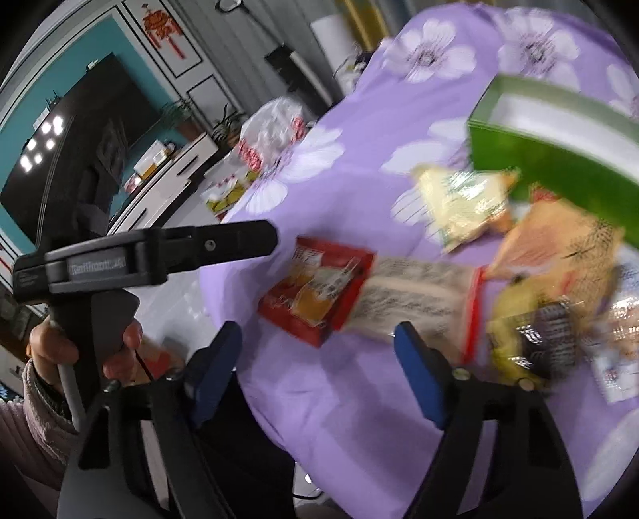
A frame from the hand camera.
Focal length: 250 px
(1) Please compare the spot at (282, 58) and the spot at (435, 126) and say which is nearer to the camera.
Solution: the spot at (435, 126)
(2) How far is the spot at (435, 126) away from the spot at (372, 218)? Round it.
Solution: 19 cm
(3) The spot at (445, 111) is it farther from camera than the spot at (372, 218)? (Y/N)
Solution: Y
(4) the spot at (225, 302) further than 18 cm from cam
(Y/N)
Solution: Y
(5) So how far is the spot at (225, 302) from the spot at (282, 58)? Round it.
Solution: 129 cm
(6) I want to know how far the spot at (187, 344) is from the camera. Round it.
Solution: 87 cm
